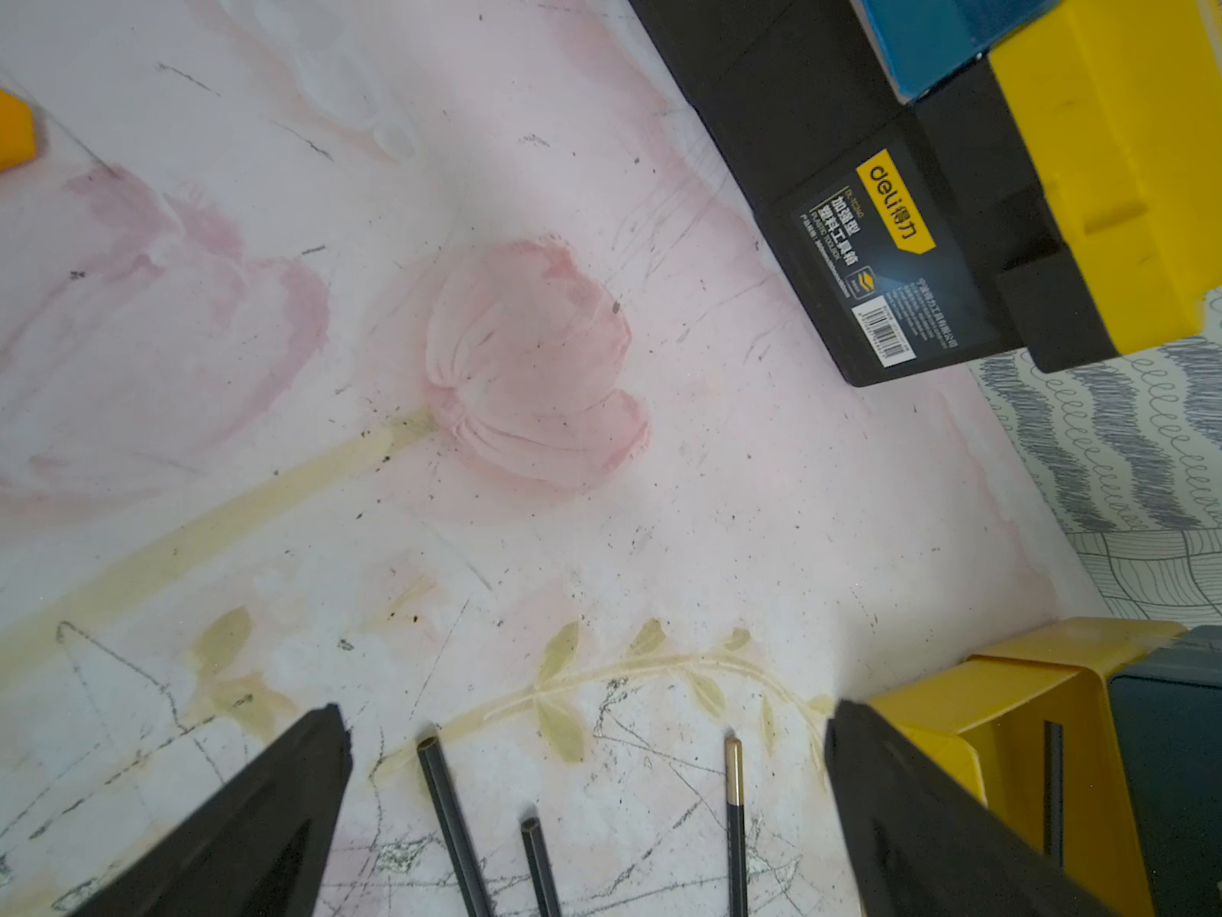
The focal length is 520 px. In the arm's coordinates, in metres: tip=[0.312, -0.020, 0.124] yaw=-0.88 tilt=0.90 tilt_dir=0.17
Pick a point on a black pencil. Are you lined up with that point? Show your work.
Black pencil: pixel (428, 750)
Where the gripper would land if lowered vertically: (428, 674)
Gap right in the picture ≈ 0.001 m
Gap up in the picture ≈ -0.022 m
Picture right, in the arm's axes = (cos(yaw), sin(yaw)) = (cos(-0.88), sin(-0.88)) = (0.637, -0.771)
Picture up, in the arm's axes = (-sin(yaw), cos(yaw)) = (0.771, 0.637)
Move = gap right × picture right + gap up × picture up = 0.001 × (0.637, -0.771) + (-0.022) × (0.771, 0.637) = (-0.016, -0.015) m
Target = tip + move = (0.312, -0.020) + (-0.016, -0.015) = (0.296, -0.035) m
Length of the move = √((-0.016)² + (-0.015)²) = 0.022 m
Lined up (within 0.02 m)? 0.022 ≥ 0.02, so no
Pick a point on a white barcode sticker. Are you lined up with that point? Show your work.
White barcode sticker: pixel (876, 316)
Where the gripper would land if lowered vertically: (428, 674)
Gap right in the picture ≈ 0.235 m
Gap up in the picture ≈ 0.176 m
Picture right, in the arm's axes = (cos(yaw), sin(yaw)) = (cos(-0.88), sin(-0.88)) = (0.637, -0.771)
Picture up, in the arm's axes = (-sin(yaw), cos(yaw)) = (0.771, 0.637)
Move = gap right × picture right + gap up × picture up = 0.235 × (0.637, -0.771) + 0.176 × (0.771, 0.637) = (0.285, -0.069) m
Target = tip + move = (0.312, -0.020) + (0.285, -0.069) = (0.597, -0.089) m
Length of the move = √(0.285² + (-0.069)²) = 0.293 m
Lined up (within 0.02 m)? 0.293 ≥ 0.02, so no
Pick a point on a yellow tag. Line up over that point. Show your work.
Yellow tag: pixel (881, 176)
Where the gripper would land if lowered vertically: (428, 674)
Gap right in the picture ≈ 0.188 m
Gap up in the picture ≈ 0.220 m
Picture right, in the arm's axes = (cos(yaw), sin(yaw)) = (cos(-0.88), sin(-0.88)) = (0.637, -0.771)
Picture up, in the arm's axes = (-sin(yaw), cos(yaw)) = (0.771, 0.637)
Move = gap right × picture right + gap up × picture up = 0.188 × (0.637, -0.771) + 0.220 × (0.771, 0.637) = (0.289, -0.005) m
Target = tip + move = (0.312, -0.020) + (0.289, -0.005) = (0.601, -0.025) m
Length of the move = √(0.289² + (-0.005)²) = 0.289 m
Lined up already (within 0.02 m)? 0.289 ≥ 0.02, so no
